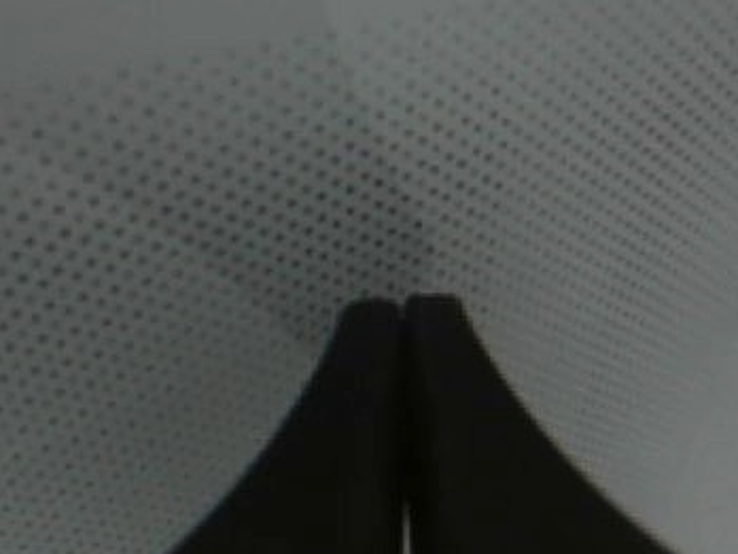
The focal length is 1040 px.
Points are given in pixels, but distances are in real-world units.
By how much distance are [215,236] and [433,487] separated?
47 millimetres

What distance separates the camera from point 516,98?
12.5cm

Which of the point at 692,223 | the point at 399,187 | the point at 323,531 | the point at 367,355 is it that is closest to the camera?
the point at 323,531

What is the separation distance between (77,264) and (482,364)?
0.151 ft

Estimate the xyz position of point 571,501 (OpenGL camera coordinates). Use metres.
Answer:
(0.015, -0.016, -0.080)

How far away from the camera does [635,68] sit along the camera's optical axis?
13.0 centimetres

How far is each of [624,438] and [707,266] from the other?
0.120 ft

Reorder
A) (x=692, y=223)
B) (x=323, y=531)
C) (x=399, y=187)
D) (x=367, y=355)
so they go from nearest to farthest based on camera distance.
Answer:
1. (x=323, y=531)
2. (x=367, y=355)
3. (x=399, y=187)
4. (x=692, y=223)

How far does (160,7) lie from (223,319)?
42 millimetres

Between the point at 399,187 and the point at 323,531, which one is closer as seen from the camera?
the point at 323,531

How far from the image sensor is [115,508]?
14.2cm

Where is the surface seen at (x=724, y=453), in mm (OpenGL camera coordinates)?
(66, -32, -200)

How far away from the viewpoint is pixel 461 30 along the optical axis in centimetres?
11.6

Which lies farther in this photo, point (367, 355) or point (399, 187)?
point (399, 187)

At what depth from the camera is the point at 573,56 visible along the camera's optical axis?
4.92 inches

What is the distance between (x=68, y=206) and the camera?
111mm

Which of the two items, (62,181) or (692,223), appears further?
(692,223)

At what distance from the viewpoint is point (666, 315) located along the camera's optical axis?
16.5cm

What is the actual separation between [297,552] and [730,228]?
106 mm

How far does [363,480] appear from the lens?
85 millimetres

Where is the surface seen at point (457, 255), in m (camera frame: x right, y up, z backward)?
(0.012, 0.003, -0.138)

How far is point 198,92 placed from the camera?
108mm

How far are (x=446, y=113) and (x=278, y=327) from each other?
0.113 feet
